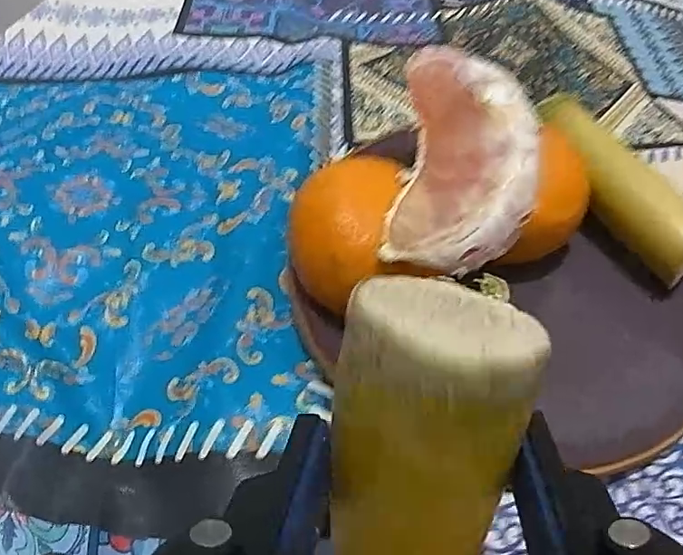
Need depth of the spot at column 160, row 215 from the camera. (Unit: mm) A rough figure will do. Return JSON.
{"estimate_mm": 250}
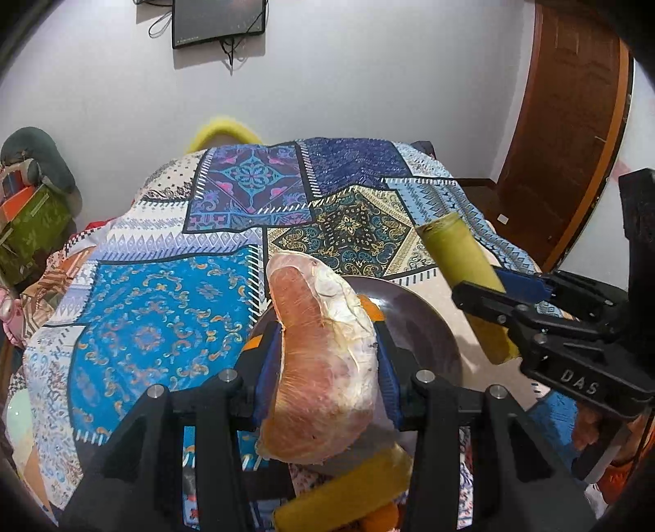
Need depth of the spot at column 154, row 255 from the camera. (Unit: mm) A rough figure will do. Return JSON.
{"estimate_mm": 291}
